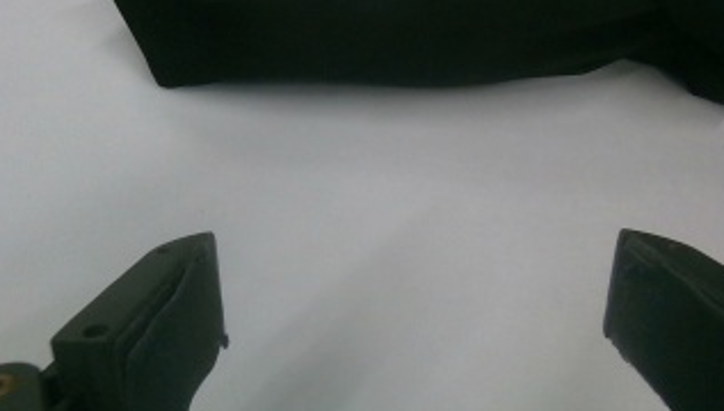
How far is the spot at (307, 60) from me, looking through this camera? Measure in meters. 0.207
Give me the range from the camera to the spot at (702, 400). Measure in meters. 0.072
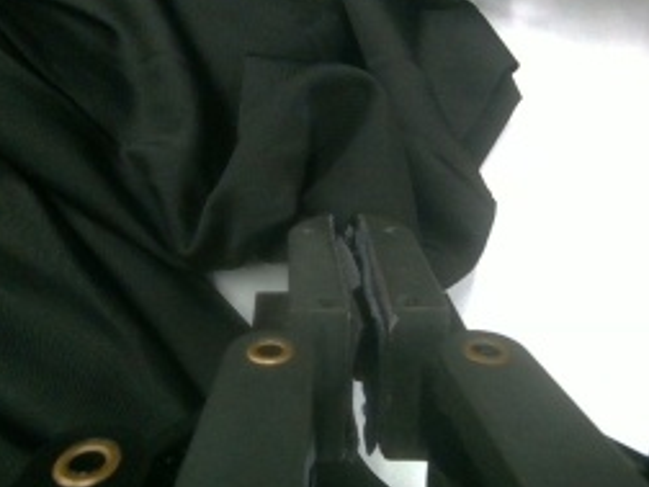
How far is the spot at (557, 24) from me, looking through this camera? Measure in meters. 0.218
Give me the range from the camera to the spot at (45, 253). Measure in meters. 0.107
